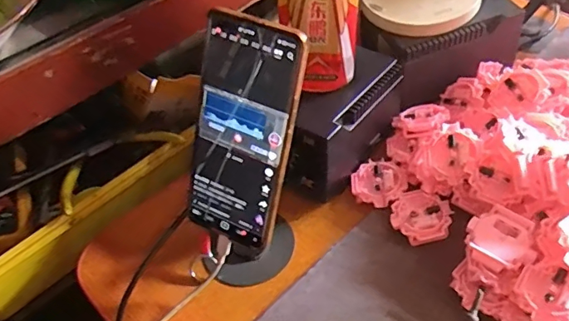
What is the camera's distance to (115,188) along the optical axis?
1.633ft

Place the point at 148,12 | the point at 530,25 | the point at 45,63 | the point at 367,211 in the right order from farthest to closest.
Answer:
the point at 530,25 > the point at 367,211 > the point at 148,12 > the point at 45,63

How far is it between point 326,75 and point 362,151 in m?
0.090

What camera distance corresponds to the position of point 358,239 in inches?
17.03

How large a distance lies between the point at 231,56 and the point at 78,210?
332 millimetres

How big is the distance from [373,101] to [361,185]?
0.267 ft

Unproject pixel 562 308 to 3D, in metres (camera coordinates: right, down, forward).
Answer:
(0.194, 0.103, 0.320)

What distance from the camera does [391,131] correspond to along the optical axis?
0.505m

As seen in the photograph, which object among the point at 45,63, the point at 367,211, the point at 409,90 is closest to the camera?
the point at 45,63

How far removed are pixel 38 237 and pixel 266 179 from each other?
243mm

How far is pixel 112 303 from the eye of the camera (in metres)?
0.423

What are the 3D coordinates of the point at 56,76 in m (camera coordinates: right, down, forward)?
(-0.166, -0.060, 0.377)

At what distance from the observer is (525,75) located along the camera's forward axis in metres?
0.469

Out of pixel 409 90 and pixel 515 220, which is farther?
pixel 409 90

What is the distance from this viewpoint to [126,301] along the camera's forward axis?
40.4cm

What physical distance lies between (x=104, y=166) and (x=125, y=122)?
5.7 cm

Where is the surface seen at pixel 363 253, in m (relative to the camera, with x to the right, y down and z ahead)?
(0.070, 0.083, 0.422)

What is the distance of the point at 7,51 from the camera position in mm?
356

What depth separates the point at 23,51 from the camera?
36.1 cm

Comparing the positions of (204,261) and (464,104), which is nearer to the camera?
(204,261)

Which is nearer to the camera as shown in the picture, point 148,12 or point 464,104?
point 148,12

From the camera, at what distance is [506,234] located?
1.245 ft

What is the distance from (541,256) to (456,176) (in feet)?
0.327
